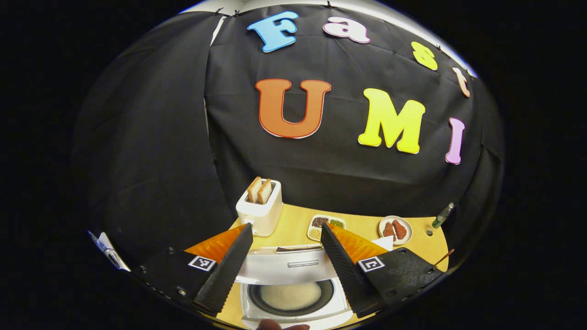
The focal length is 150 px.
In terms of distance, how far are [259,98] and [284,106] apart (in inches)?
4.74

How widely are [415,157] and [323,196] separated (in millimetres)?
522

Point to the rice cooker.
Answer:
[294,298]

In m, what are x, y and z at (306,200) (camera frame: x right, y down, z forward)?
(0.069, 0.193, 0.730)

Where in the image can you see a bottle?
[442, 215]

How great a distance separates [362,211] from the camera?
713mm

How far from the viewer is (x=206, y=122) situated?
0.573 m

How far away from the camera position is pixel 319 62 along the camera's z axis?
0.451m

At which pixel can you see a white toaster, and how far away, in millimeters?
[259,211], 417 millimeters

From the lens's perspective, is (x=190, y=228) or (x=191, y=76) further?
(x=190, y=228)

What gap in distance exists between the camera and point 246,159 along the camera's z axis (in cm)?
68.9

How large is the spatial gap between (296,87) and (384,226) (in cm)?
78.5

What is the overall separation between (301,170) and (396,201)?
56.4cm

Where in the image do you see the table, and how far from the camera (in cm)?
(294, 227), 54.6 cm

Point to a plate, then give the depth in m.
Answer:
(395, 230), 0.486 m

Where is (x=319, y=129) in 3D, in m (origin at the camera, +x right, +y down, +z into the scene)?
(0.111, -0.179, 0.585)

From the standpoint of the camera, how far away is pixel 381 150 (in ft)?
1.863

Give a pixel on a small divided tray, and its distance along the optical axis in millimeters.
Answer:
[316, 233], 510 millimeters

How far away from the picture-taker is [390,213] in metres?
0.681

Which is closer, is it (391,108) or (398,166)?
(391,108)

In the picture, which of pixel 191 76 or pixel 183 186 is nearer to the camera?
pixel 191 76

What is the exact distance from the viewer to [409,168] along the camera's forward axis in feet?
1.812

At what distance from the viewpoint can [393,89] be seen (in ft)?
1.424
